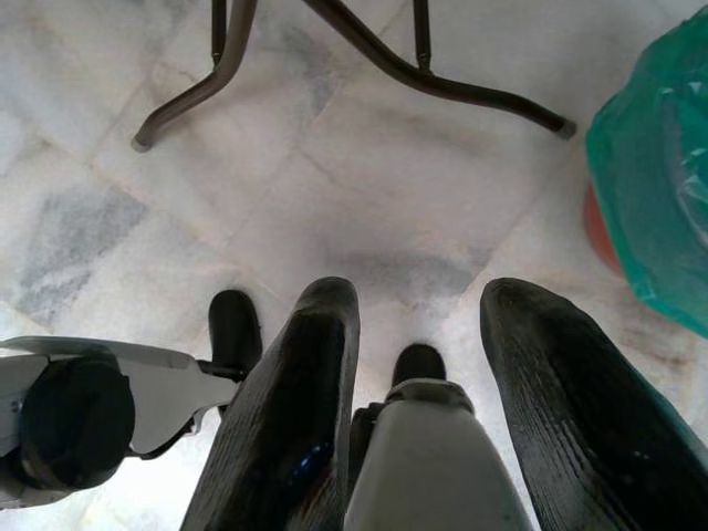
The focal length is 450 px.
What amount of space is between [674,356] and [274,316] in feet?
1.804

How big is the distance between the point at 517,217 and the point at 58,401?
56.3 centimetres

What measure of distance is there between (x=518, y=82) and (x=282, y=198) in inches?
15.07

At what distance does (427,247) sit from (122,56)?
58.8cm

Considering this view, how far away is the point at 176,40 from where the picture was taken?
2.364ft

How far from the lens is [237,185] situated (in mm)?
682

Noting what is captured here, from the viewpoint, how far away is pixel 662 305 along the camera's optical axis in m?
0.400

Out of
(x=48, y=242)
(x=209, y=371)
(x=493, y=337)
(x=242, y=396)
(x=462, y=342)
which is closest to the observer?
(x=242, y=396)

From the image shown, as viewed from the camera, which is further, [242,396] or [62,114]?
[62,114]

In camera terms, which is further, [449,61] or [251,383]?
[449,61]

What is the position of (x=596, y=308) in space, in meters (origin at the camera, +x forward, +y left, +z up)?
(0.609, -0.331, -0.062)

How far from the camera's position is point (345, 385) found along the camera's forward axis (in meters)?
0.070

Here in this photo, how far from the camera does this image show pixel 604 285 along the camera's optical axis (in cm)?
61.0

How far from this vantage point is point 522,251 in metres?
0.625

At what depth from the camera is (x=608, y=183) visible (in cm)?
41.7

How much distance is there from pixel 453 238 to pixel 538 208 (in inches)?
4.93

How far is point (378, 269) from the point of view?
0.646 meters

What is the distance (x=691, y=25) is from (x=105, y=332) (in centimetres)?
79.1

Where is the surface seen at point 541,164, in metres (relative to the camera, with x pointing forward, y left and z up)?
(0.632, -0.264, 0.139)

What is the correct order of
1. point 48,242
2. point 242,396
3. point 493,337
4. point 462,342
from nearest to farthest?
point 242,396
point 493,337
point 462,342
point 48,242

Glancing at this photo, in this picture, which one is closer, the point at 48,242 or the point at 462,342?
the point at 462,342

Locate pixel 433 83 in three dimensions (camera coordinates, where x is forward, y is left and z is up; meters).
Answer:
(0.515, -0.090, 0.207)

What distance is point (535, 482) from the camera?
0.073m
